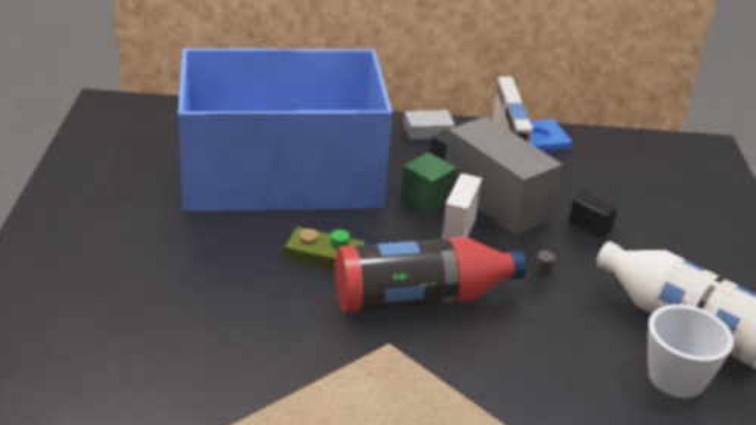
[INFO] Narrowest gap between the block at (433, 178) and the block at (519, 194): 1.2 centimeters
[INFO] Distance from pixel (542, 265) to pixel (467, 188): 12.1 centimeters
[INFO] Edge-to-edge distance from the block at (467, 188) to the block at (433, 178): 2.3 centimeters
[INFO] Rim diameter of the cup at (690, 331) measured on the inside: 7.0 centimeters
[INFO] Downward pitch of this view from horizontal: 35°
